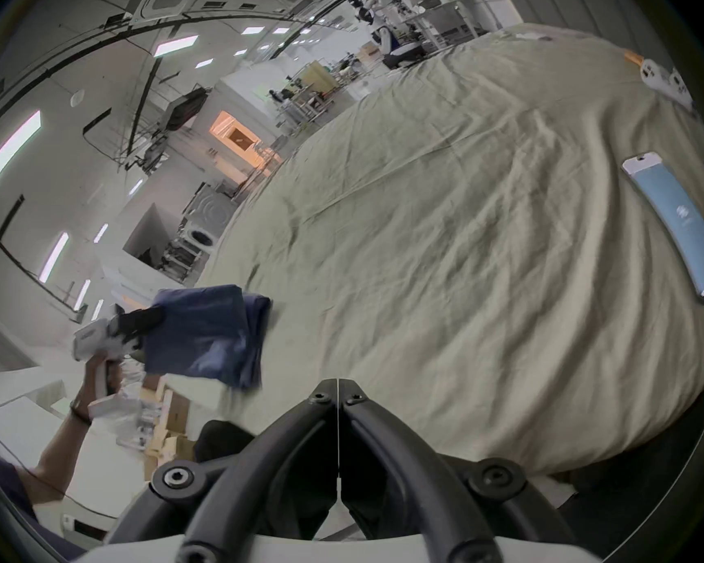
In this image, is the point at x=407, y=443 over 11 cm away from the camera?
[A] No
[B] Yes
A

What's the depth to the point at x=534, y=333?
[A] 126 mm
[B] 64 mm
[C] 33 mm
A

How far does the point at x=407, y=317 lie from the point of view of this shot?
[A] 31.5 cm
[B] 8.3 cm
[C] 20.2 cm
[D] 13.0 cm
C

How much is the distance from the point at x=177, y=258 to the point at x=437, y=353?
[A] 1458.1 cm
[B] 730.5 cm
B

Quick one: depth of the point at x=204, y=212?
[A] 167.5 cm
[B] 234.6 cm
B

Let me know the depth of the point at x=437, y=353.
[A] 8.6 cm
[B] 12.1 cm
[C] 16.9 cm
C

